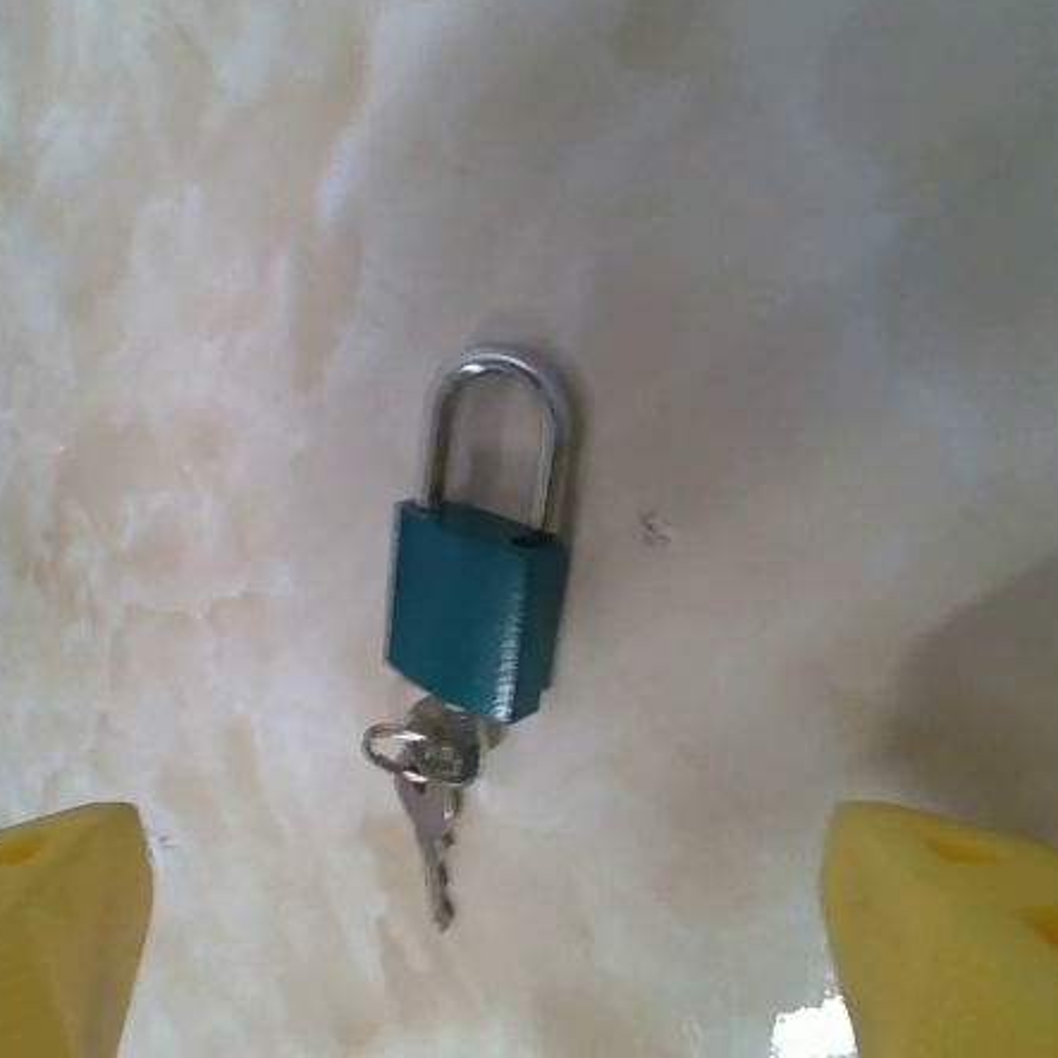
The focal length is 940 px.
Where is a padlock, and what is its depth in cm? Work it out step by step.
Location: (476, 579)
Edge pixels: (467, 710), (499, 348)
Size in the image = √((499 − 467)² + (710 − 348)²) = 363 px
Actual size ≈ 4.8 cm
Depth = focal length × actual size / size in the image = 940 × 4.8 / 363 = 12.4 cm
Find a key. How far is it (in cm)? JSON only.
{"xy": [428, 801], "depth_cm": 14.9}
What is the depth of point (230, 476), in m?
0.168
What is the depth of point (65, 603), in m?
0.217
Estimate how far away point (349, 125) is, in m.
0.136
